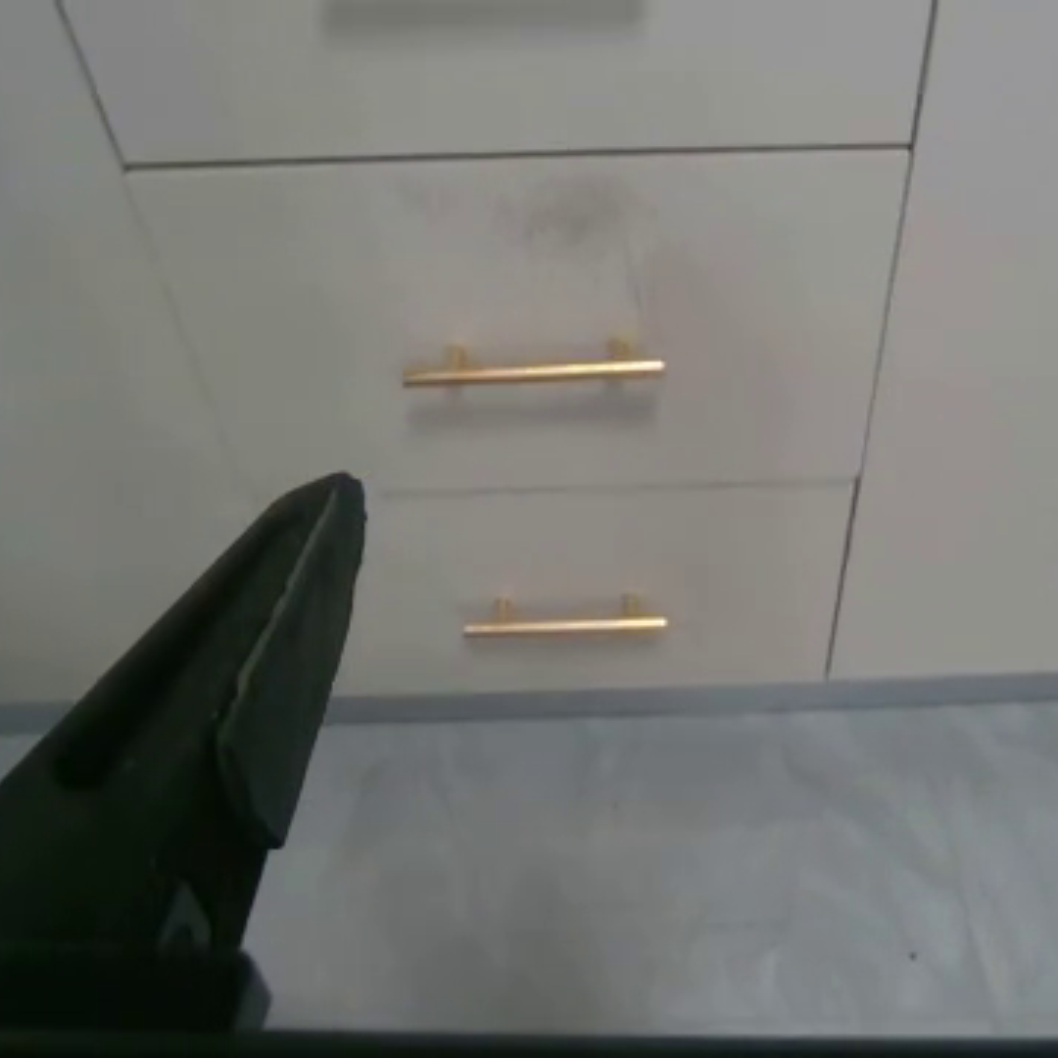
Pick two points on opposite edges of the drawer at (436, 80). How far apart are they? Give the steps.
Physical span ≈ 38.2 cm
Opposite edges: (95, 80), (918, 80)
Span in the image = 918 − 95 = 823 px
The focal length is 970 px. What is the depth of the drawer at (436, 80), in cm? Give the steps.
Depth = focal length × physical span ÷ span in the image = 970 × 38.2 ÷ 823 = 45.0 cm
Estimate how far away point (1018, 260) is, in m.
0.515
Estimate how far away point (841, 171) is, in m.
0.479
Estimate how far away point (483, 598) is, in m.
0.706
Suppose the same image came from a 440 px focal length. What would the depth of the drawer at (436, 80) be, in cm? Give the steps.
Depth = focal length × physical span ÷ span in the image = 440 × 38.2 ÷ 823 = 20.4 cm
